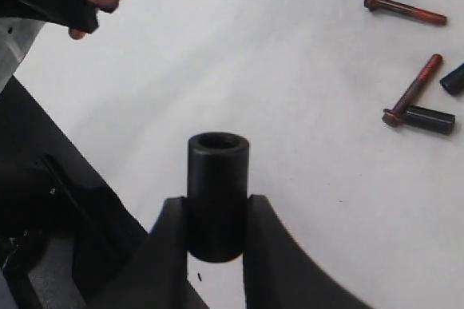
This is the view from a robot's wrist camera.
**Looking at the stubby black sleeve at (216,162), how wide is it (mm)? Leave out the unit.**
17

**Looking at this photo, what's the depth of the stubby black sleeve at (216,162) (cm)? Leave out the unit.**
10.6

